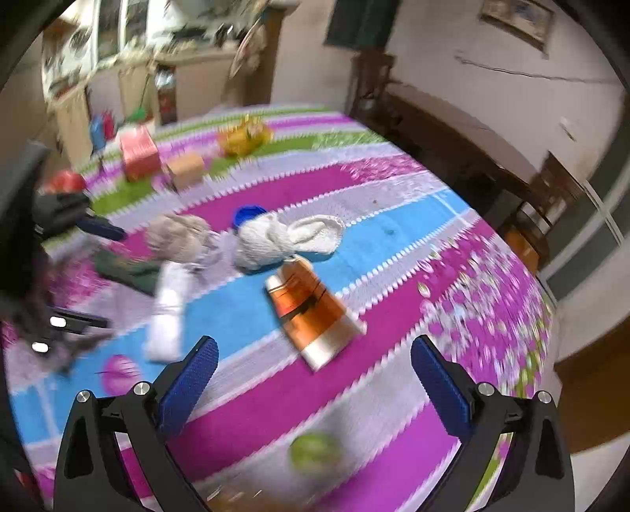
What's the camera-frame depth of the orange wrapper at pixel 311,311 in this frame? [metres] Approx. 0.21 metres
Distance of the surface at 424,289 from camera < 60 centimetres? Yep
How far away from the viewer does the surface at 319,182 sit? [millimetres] Approx. 347 millimetres
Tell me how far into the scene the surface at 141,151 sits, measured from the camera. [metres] Approx. 0.28 metres
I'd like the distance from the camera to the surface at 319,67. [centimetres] Approx. 130 centimetres
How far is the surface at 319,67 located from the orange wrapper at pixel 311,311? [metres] Approx. 1.84 metres
